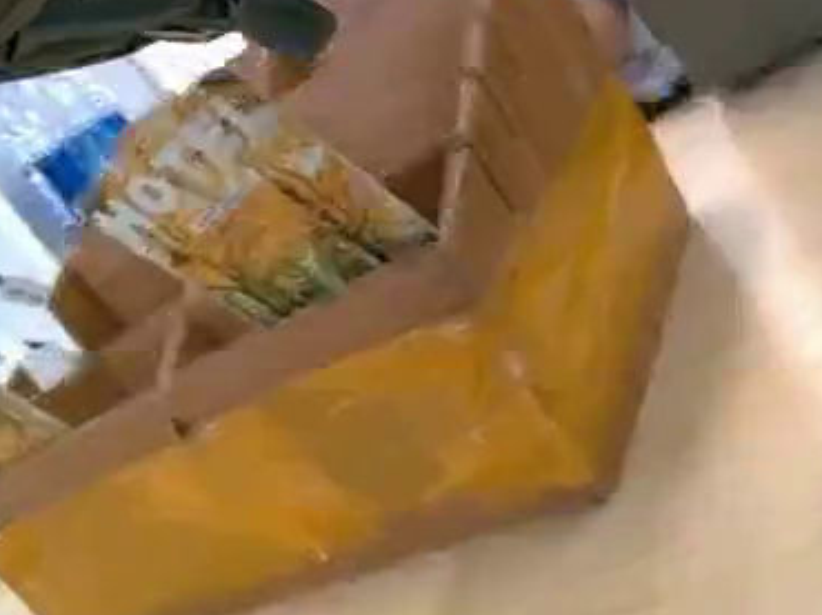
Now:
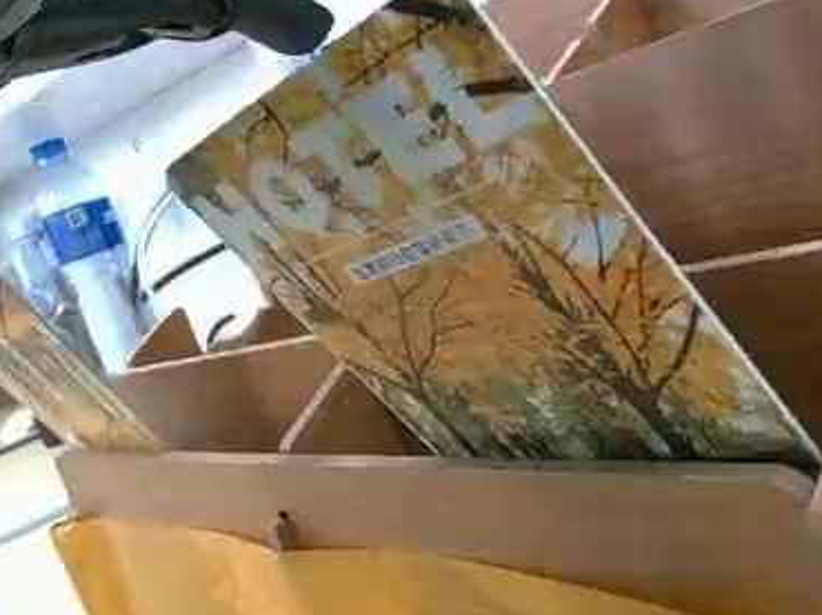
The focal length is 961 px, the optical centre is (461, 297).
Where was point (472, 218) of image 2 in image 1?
[253, 171]
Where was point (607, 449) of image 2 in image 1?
[349, 274]
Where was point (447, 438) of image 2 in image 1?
[266, 312]
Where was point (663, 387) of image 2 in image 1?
[363, 227]
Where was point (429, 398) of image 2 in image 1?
[251, 289]
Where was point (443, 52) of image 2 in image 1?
[224, 97]
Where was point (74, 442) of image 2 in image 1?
out of view
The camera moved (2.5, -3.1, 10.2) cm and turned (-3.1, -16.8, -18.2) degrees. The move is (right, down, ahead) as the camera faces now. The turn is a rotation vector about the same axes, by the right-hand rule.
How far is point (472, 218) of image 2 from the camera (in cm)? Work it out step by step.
Same point in image 1: (253, 171)
Lens distortion: small
Corrected for the turn = (253, 171) rotated by (3.1, 16.8, 18.2) degrees = (591, 106)
Disparity in x = 591 - 472 = 119 px
Pixels from centre = 591 - 461 = 130 px
Depth = (focal length · move right - pixels from centre · move ahead) / disparity = (961 · 2.5 - 130 · 10.2) / 119 = (2402.5 - 1326) / 119 = 1076.5 / 119 = 9.0 cm
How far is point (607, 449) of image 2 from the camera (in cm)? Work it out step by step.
Same point in image 1: (349, 274)
Lens distortion: small
Corrected for the turn = (349, 274) rotated by (3.1, 16.8, 18.2) degrees = (650, 233)
Disparity in y = 233 - 449 = -216 px
Pixels from centre = 233 - 297 = -64 px
Depth = (focal length · move down - pixels from centre · move ahead) / disparity = (961 · (-3.1) - (-64) · 10.2) / (-216) = (-2979.1 - (-652.8)) / (-216) = -2326.3 / (-216) = 10.8 cm
